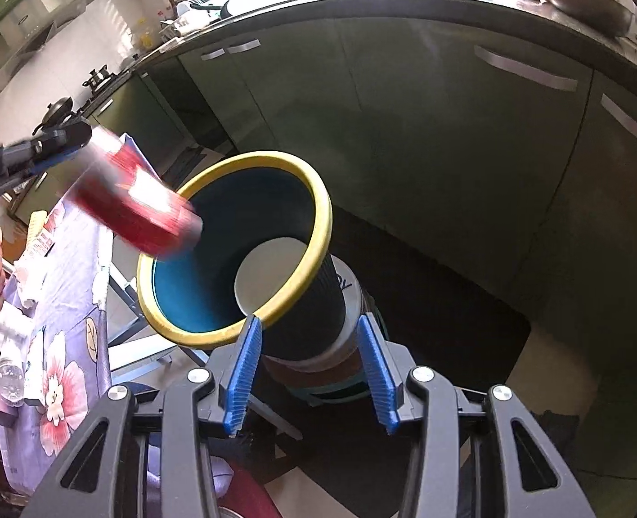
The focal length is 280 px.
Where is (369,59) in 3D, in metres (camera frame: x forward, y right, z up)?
(0.370, 0.089, 0.331)

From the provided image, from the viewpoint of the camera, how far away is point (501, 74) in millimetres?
238

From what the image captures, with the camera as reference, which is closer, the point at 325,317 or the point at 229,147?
the point at 325,317

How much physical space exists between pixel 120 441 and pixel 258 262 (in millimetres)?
361

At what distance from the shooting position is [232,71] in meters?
0.654

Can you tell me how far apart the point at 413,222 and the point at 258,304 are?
0.515m

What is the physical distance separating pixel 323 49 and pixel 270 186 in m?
0.322

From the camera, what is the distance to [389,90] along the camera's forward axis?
1.331 ft

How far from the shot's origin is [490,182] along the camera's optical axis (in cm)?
40.8

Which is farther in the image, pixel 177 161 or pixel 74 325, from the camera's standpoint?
pixel 177 161

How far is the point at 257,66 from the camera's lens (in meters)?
0.568

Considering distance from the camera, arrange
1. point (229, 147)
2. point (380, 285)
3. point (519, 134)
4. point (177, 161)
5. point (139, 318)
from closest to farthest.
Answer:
1. point (519, 134)
2. point (139, 318)
3. point (380, 285)
4. point (229, 147)
5. point (177, 161)

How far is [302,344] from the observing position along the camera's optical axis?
14.56 inches

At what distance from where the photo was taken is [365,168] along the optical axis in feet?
2.195

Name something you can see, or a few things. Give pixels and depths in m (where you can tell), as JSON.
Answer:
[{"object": "dark mat", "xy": [444, 319], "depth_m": 0.772}, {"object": "red drink can", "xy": [138, 198]}, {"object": "purple floral cloth", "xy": [61, 364]}]

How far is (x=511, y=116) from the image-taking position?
27.8 centimetres

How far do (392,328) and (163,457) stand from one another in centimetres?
83.0

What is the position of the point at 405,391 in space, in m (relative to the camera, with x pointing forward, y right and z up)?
(0.073, 0.026, -0.039)
